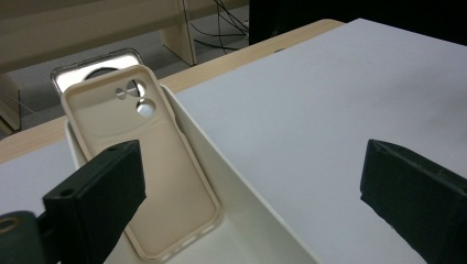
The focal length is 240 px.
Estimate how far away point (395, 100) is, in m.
0.363
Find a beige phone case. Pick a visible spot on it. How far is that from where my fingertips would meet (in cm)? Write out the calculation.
Where the fingertips would meet: at (253, 148), depth ≈ 11.4 cm
Beige phone case: at (119, 111), depth ≈ 22.1 cm
Forward = object depth − fingertip depth = 22.1 − 11.4 = 10.7 cm
Right of the fingertips ≈ -11.5 cm
Down from the fingertips ≈ -2.7 cm
Straight-line distance = √(forward² + right² + down²) = √(10.7² + (-11.5)² + (-2.7)²) = 15.9 cm
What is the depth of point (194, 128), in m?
0.201
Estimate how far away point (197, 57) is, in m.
1.867
